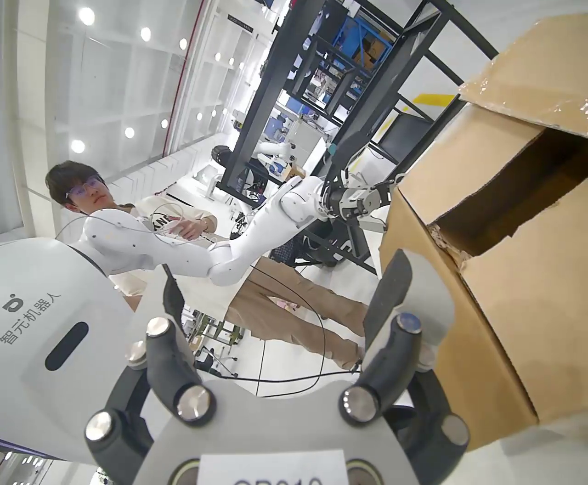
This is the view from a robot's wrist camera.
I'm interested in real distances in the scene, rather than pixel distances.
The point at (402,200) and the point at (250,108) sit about 60.3 cm from each other.
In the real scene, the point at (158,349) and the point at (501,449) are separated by 34.7 cm, point to point.
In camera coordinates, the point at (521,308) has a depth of 13.1 cm.
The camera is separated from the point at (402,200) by 29.8 cm.
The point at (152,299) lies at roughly 9.3 cm from the camera.
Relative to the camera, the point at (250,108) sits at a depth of 68.8 cm.
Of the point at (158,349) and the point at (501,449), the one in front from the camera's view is the point at (158,349).
